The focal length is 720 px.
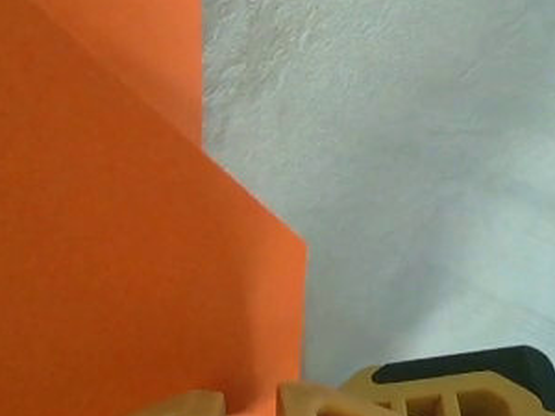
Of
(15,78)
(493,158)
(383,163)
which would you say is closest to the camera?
(15,78)

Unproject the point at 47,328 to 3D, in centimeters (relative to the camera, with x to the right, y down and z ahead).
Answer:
(-2.6, 1.3, 8.1)

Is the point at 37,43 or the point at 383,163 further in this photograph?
the point at 383,163

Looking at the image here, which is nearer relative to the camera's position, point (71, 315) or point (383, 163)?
point (71, 315)

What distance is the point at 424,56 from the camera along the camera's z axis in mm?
152

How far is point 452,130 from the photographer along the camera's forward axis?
0.595 ft

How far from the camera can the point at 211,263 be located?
0.091 metres

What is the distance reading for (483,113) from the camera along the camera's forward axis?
19.6 centimetres

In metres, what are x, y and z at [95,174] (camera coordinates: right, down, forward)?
(-0.020, -0.004, 0.079)

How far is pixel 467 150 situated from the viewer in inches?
7.72

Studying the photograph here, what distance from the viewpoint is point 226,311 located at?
0.095 metres

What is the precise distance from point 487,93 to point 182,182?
130 mm

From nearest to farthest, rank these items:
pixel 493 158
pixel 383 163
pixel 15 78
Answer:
pixel 15 78
pixel 383 163
pixel 493 158

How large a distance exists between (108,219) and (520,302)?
27.5 cm

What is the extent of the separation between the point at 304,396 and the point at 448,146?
111mm

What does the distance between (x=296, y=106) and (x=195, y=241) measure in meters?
0.040

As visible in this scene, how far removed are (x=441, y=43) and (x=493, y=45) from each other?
3.3 cm

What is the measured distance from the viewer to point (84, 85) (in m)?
0.075

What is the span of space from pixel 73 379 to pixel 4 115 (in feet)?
0.107

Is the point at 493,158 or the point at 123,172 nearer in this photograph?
the point at 123,172

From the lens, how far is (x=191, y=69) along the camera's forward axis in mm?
94

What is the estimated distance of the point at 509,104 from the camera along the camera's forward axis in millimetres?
211

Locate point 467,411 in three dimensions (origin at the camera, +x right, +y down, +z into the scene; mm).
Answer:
(40, 43, 158)
